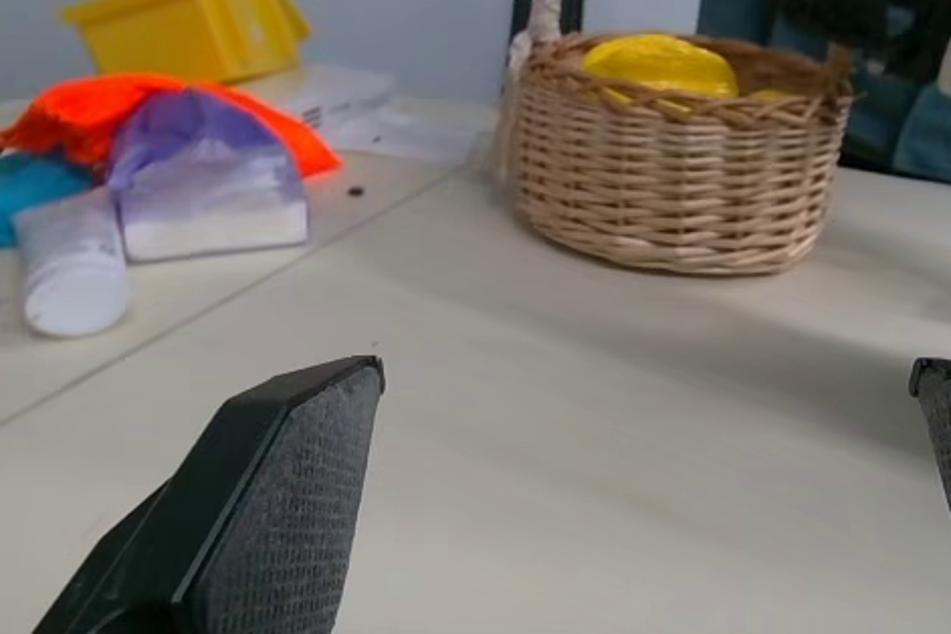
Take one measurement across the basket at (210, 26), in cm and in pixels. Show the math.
Physical size: about 20.5 cm
Edges: (77, 26), (309, 26)
Size in the image = 309 - 77 = 232 px
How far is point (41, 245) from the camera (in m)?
0.367
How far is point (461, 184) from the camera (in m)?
0.560
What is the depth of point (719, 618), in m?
0.225
